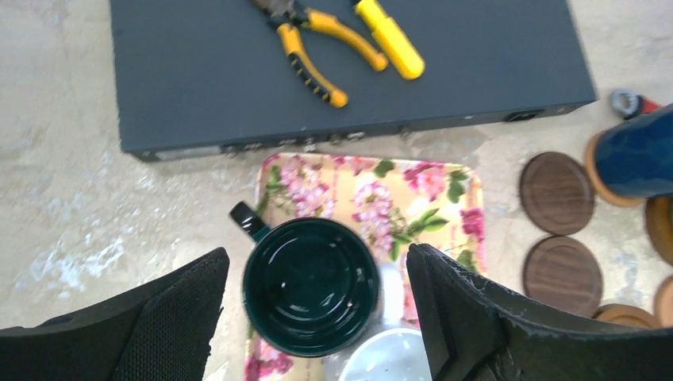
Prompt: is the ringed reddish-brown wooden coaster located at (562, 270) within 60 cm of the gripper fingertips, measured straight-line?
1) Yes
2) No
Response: 1

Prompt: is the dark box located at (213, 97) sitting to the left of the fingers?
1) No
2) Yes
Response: 2

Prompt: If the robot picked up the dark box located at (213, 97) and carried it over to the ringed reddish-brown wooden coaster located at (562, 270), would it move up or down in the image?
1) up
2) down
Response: 2

